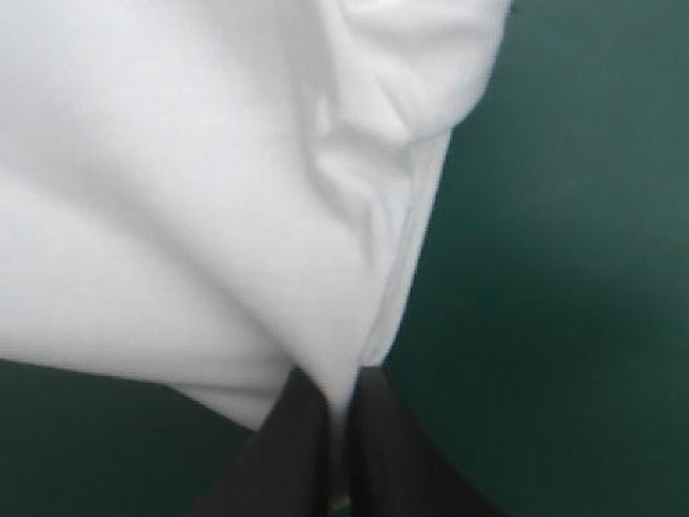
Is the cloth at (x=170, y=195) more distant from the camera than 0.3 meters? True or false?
False.
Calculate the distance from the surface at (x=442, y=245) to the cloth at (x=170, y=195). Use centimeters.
The distance is about 5.6 centimeters.
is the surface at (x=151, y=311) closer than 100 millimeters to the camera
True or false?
False.
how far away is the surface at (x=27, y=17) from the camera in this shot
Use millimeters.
It's 130 millimeters away.
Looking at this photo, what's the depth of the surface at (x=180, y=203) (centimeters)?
Somewhere near 13.0 centimeters.
